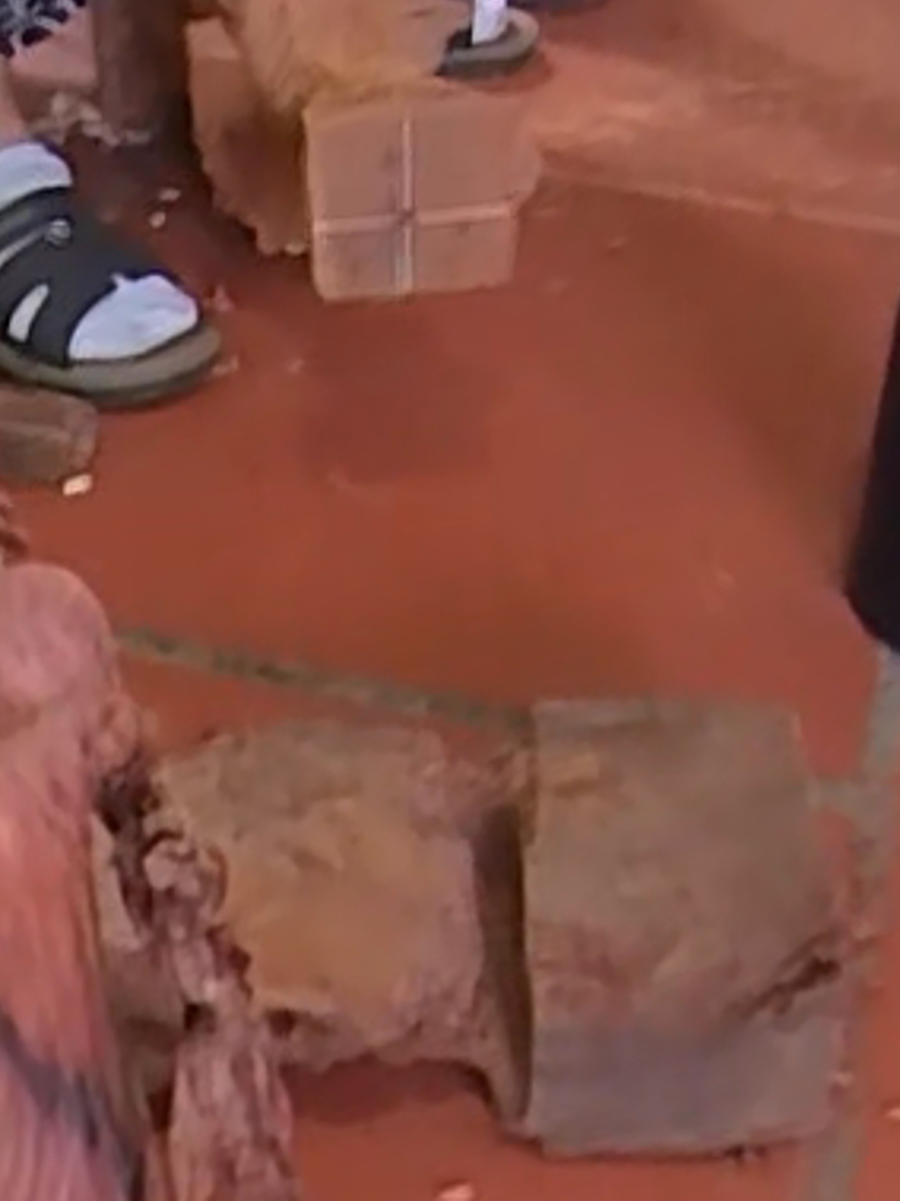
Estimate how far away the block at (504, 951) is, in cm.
65.7
